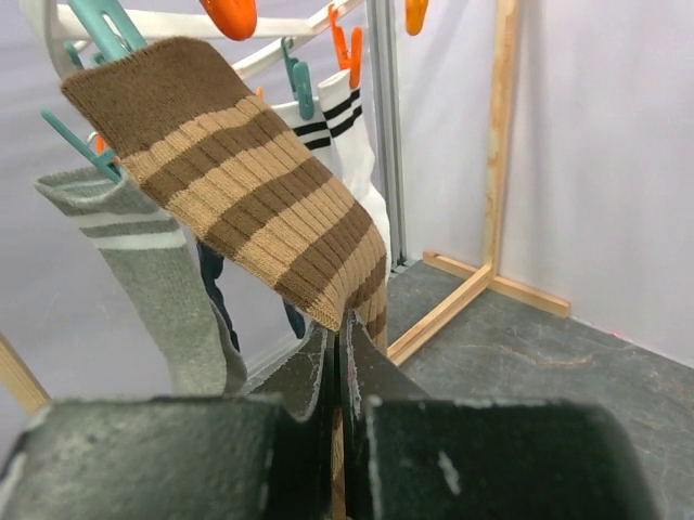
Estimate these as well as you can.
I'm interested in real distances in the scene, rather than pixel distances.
straight-line distance point (38,483) to point (439,51) - 27.0 inches.
depth reading for point (188,81) - 5.0 inches.
point (38,483) observed depth - 1.2 inches.
camera range to point (238,182) - 4.9 inches.
